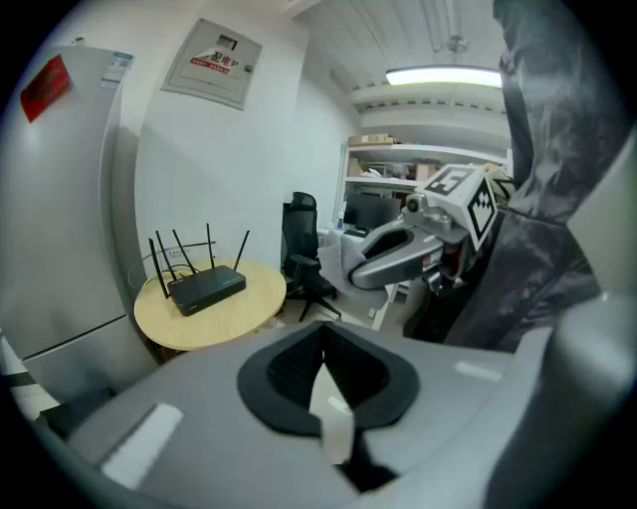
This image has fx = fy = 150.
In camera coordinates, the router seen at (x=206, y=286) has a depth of 16 inches.
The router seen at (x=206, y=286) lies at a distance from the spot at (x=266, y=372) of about 20 inches.
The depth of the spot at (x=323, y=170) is 60 inches.
